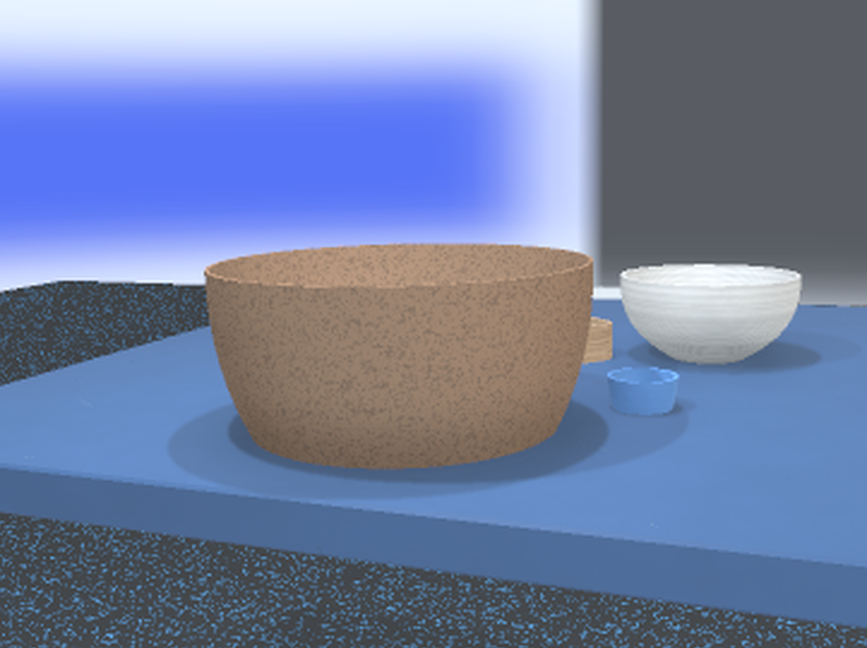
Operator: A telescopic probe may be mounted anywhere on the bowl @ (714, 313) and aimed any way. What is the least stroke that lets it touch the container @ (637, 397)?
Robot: 9.2 cm
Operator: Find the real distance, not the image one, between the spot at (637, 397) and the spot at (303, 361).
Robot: 23.0 cm
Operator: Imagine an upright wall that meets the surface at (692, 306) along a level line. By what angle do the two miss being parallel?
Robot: 8 degrees
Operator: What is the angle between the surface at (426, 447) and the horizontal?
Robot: 67 degrees
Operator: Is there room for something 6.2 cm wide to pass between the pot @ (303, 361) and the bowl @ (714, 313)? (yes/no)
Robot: Yes
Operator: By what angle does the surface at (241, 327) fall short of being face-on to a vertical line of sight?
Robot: 86 degrees
